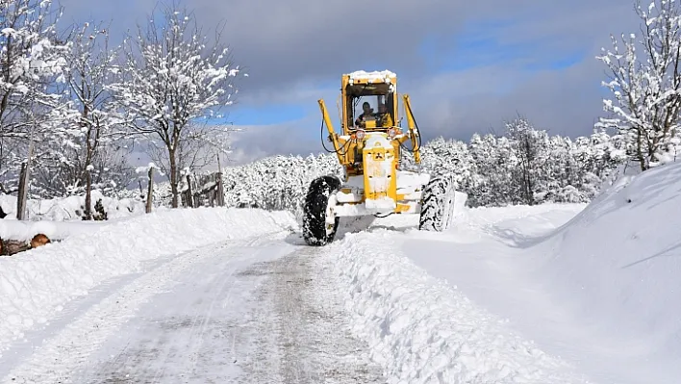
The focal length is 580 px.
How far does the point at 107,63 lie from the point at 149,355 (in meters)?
15.8

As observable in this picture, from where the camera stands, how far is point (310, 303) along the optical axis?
22.5 feet

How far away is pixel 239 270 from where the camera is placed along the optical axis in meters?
9.17

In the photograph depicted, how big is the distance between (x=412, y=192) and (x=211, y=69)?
33.1ft

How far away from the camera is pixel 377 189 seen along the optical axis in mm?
11352

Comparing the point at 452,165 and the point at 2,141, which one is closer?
the point at 2,141

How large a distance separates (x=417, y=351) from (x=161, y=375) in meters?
2.06

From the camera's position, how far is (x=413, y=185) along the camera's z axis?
12375 mm

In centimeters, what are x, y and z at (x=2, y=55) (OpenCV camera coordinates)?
(-718, -290, 1227)

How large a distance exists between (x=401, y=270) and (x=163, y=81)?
43.7ft

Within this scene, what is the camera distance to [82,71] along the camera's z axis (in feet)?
60.2

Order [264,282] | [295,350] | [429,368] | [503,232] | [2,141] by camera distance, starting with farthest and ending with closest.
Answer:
[2,141] > [503,232] > [264,282] > [295,350] > [429,368]

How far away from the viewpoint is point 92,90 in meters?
18.7

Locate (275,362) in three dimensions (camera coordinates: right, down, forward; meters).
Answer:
(-0.54, 1.43, 4.84)

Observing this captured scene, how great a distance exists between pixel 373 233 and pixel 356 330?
242 inches

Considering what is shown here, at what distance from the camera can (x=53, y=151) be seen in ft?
53.1

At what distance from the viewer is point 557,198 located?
3803 centimetres

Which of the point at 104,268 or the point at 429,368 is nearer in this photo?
the point at 429,368

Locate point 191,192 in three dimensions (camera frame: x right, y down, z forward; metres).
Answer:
(-5.75, 0.04, 22.34)

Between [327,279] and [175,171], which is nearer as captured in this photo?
[327,279]

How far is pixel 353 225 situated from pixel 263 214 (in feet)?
21.3

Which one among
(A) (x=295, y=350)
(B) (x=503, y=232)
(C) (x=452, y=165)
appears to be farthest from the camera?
(C) (x=452, y=165)

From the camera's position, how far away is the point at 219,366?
4.80 m
